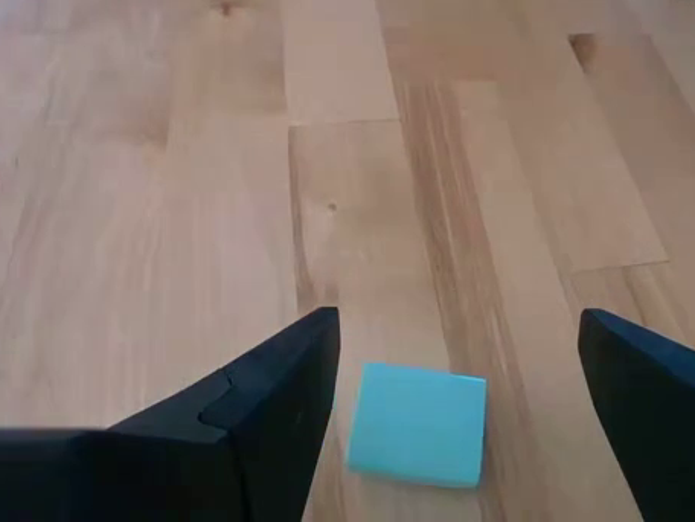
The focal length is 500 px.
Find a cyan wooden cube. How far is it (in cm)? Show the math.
Pixel: (413, 422)
Edge pixels: (352, 414), (483, 436)
Span in pixels = sqrt((483 - 352)^2 + (436 - 414)^2) = 133 px
Physical span: about 3.6 cm
Distance = focal length * physical span / span in pixels = 500 * 3.6 / 133 = 13.5 cm
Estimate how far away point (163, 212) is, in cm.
17.9
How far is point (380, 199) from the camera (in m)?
0.191
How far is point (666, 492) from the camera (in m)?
0.077
